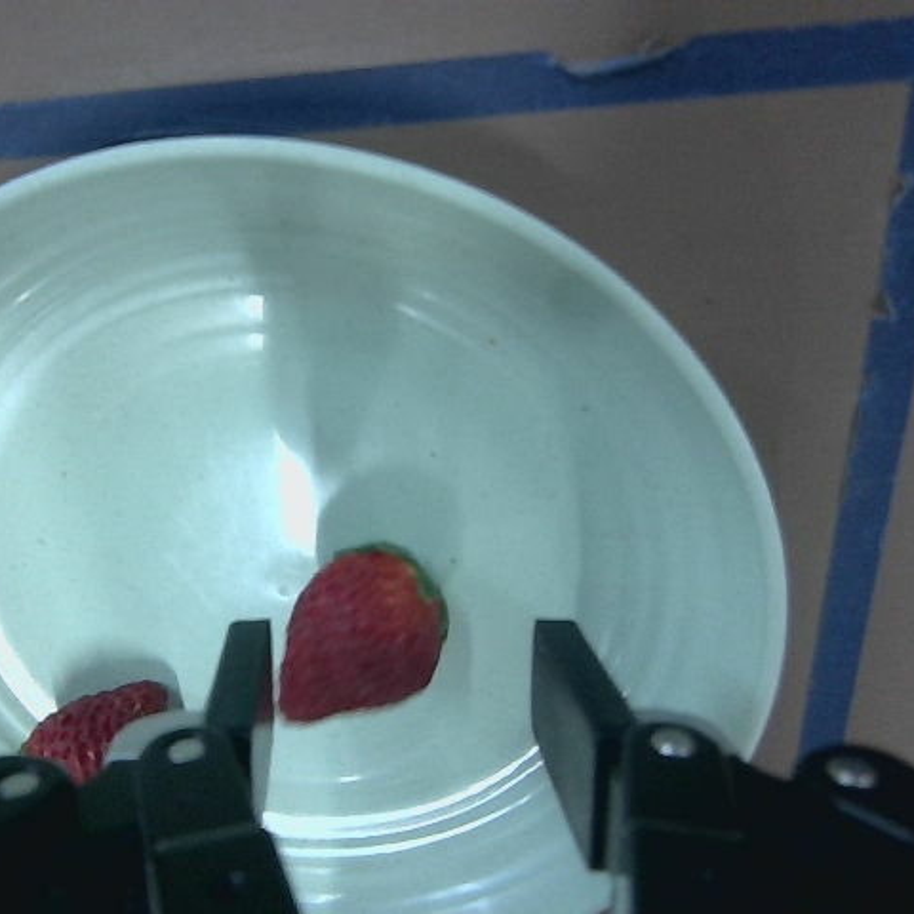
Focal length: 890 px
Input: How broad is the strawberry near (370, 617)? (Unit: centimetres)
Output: Roughly 3.5 centimetres
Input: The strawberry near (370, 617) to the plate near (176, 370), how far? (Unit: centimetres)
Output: Roughly 6.3 centimetres
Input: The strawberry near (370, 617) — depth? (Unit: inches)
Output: Roughly 7.0 inches
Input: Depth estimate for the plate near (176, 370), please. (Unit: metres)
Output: Roughly 0.179 metres
